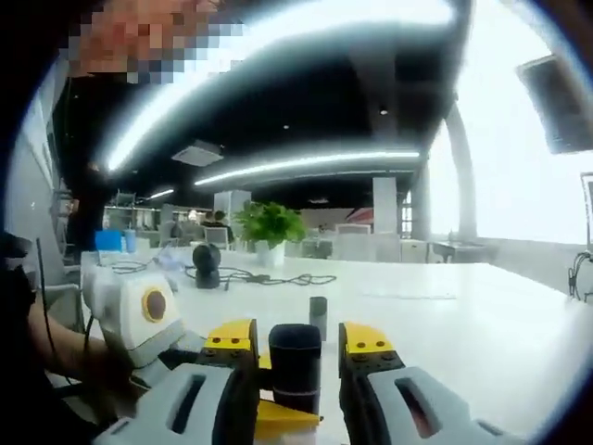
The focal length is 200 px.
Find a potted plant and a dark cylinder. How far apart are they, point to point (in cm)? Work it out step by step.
Potted plant: at (271, 224), depth ~ 88.1 cm
Dark cylinder: at (295, 343), depth ~ 8.2 cm
Gap across the image ~ 16.6 cm
Depth gap = 88.1 - 8.2 = 79.9 cm
Straight-line distance = sqrt(gap across the image**2 + depth gap**2) = sqrt(16.6**2 + 79.9**2) = 81.6 cm
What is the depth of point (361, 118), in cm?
251.3
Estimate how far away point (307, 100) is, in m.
2.19
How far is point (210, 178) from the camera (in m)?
4.33
